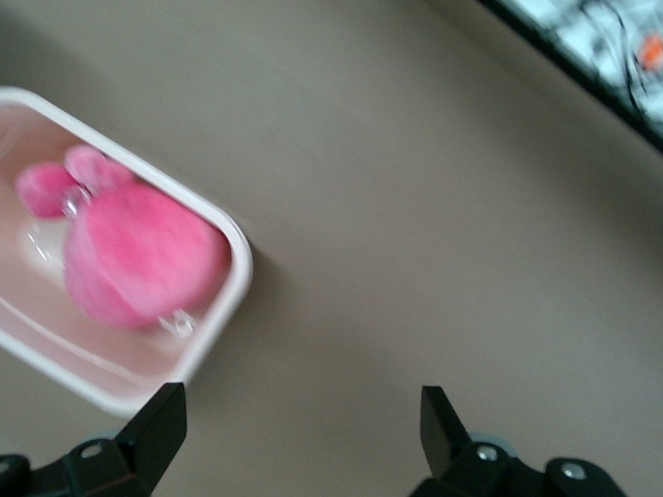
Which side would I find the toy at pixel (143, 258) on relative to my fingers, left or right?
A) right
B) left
B
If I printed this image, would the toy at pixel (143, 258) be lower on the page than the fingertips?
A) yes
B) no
B
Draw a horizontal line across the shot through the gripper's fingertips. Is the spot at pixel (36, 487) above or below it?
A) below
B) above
A
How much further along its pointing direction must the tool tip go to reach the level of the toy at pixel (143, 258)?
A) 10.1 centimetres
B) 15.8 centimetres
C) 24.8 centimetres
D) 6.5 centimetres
C
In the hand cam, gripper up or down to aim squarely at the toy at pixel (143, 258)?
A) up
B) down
A
